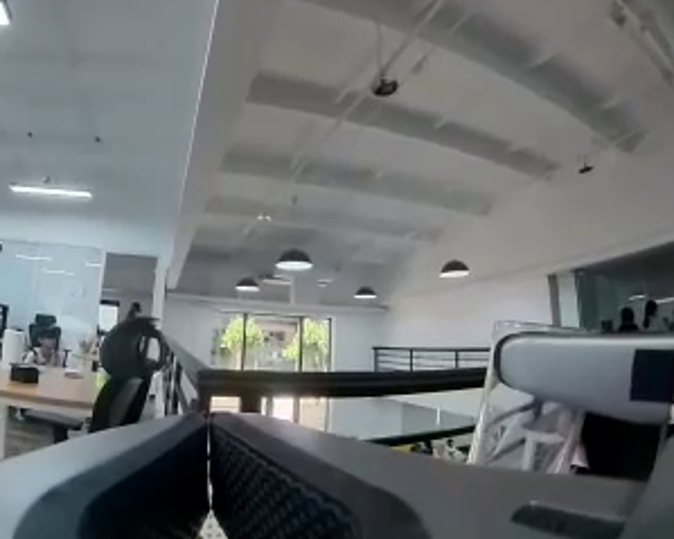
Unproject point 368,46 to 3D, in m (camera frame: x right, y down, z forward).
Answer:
(0.424, -2.099, 3.030)

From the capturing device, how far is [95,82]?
2710 mm

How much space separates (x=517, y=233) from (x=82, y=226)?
7.667 meters

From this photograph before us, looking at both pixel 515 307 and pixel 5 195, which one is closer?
pixel 5 195

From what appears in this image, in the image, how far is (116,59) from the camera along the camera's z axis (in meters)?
2.513

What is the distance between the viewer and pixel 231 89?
1.318 m

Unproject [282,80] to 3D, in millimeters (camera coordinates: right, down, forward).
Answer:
(-472, -2032, 3370)

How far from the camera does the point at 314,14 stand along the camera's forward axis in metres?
2.561

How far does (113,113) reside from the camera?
10.755ft

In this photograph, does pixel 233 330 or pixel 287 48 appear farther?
pixel 233 330

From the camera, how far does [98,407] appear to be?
0.585m

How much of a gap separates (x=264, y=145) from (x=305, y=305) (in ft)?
10.853

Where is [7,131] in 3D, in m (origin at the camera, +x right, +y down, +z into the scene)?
(-4.350, -1.962, 2.985)

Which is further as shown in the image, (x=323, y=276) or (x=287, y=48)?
(x=323, y=276)

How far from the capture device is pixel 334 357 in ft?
22.176

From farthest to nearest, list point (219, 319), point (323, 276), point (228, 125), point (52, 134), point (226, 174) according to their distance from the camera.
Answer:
point (323, 276)
point (219, 319)
point (226, 174)
point (52, 134)
point (228, 125)

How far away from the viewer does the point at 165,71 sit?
9.296 feet

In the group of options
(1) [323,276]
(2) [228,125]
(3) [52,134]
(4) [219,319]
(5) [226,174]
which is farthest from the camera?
(1) [323,276]

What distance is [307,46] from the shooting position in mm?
2940

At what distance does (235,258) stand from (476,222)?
4.860m

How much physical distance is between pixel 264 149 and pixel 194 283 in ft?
9.622

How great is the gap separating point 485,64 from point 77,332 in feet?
19.984

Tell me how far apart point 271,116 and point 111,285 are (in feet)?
11.815
